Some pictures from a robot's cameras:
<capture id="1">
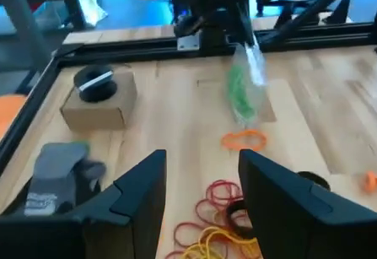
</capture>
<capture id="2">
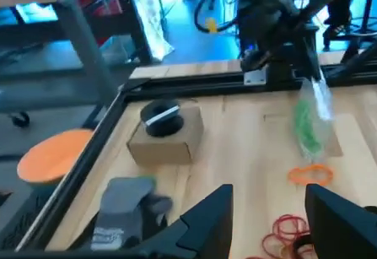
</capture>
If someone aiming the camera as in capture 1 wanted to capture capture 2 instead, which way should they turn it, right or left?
Left
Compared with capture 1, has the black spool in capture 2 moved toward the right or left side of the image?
Right
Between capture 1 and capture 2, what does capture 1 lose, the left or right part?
Left
